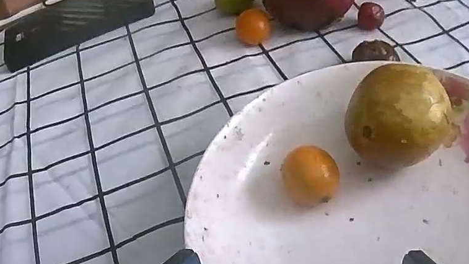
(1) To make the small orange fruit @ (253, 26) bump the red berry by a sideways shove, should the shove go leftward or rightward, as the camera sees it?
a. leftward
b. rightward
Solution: b
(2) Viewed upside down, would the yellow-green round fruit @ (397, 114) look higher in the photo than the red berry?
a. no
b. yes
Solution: b
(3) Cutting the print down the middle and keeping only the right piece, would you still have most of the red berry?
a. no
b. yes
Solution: b
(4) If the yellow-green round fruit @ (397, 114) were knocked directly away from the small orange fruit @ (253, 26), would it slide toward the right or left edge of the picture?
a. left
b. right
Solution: b
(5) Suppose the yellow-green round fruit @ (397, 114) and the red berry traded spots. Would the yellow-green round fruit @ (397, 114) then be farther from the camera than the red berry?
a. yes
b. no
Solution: a
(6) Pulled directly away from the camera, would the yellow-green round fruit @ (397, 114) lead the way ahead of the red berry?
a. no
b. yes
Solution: a
